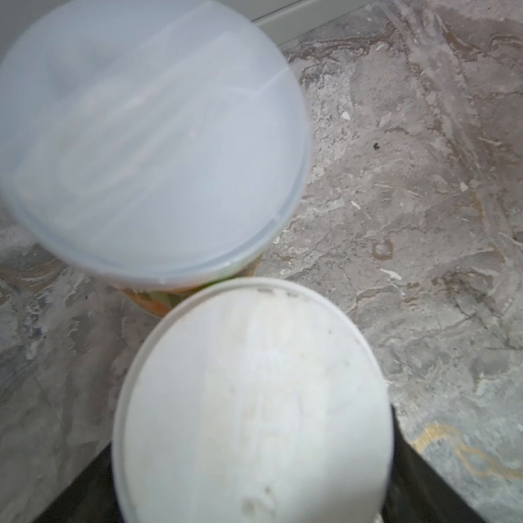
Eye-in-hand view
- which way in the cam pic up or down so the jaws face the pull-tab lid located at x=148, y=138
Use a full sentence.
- In the wrist camera image, pointing straight at the pull-tab lid located at x=148, y=138 requires the gripper to move up.
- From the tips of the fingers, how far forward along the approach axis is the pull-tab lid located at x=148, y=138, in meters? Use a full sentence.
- In the gripper's forward direction, the gap from the tips to the pull-tab lid located at x=148, y=138 measures 0.011 m.
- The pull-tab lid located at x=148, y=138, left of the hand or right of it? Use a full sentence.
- For alignment with the pull-tab lid located at x=148, y=138, the direction of travel is left.
